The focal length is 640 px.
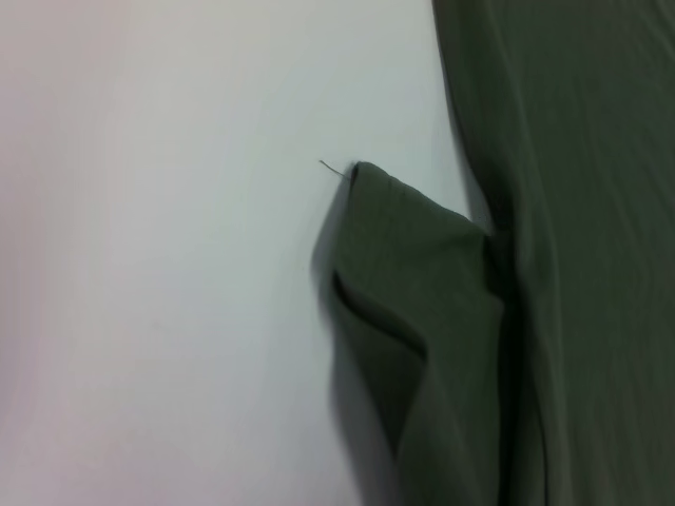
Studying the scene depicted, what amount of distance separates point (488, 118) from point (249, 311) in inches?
6.29

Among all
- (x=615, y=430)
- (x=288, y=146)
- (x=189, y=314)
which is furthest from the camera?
(x=615, y=430)

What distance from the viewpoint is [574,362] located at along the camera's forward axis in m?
0.272

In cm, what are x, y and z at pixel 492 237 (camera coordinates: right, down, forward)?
(6.8, -0.8, 27.0)

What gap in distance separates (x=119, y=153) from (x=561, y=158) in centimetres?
22.8

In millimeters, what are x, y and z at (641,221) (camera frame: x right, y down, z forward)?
(169, -19, 352)

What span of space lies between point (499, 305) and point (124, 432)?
0.499 ft

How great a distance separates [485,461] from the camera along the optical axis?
8.98 inches

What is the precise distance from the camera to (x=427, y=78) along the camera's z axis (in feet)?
0.939

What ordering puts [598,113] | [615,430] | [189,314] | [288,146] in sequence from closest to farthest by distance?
[189,314] < [288,146] < [615,430] < [598,113]

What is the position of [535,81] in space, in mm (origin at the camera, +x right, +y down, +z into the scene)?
(107, -92, 340)

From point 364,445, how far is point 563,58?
10.57 inches

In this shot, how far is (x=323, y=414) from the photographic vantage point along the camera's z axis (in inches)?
7.74

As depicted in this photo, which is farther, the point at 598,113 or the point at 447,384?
the point at 598,113

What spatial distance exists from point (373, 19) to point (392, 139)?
5.9 centimetres

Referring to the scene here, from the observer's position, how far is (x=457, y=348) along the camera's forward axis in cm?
23.9

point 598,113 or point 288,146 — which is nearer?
point 288,146

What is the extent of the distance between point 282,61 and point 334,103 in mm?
25

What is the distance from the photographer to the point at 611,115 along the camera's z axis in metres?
0.376

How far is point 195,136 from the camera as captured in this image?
204mm

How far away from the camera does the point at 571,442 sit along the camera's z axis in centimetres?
25.2

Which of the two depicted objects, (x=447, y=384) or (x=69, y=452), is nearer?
(x=69, y=452)

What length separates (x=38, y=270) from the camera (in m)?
0.162
